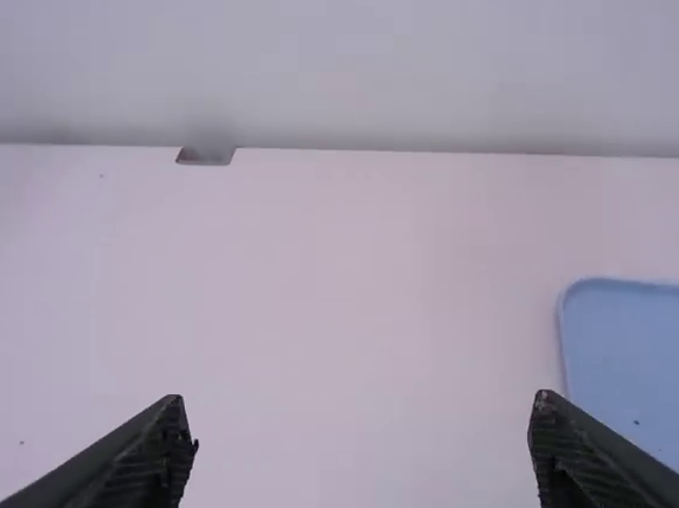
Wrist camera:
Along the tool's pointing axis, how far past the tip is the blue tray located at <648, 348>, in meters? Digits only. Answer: 0.214
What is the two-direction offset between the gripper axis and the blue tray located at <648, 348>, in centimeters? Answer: right 22.1, then down 15.0
